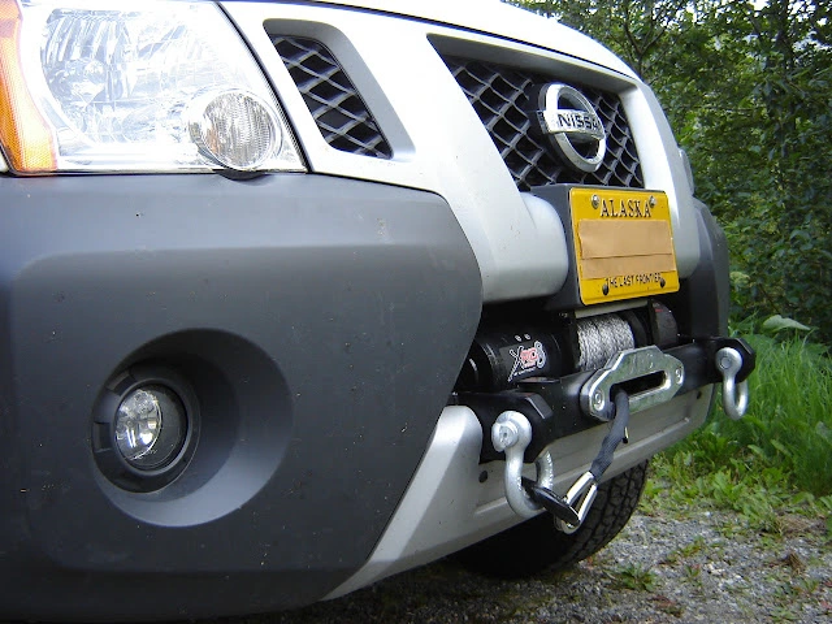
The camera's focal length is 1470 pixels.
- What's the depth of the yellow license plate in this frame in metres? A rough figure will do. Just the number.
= 2.0
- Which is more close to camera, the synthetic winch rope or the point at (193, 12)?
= point at (193, 12)
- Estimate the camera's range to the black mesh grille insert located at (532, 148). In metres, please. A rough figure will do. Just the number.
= 2.1
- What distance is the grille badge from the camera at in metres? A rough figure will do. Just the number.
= 2.1
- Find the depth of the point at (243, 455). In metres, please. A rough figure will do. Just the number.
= 1.6
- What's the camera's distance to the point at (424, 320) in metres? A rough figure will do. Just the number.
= 1.7
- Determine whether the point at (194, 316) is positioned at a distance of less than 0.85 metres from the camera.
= no
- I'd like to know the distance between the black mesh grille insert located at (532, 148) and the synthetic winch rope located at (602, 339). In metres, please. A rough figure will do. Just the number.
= 0.3
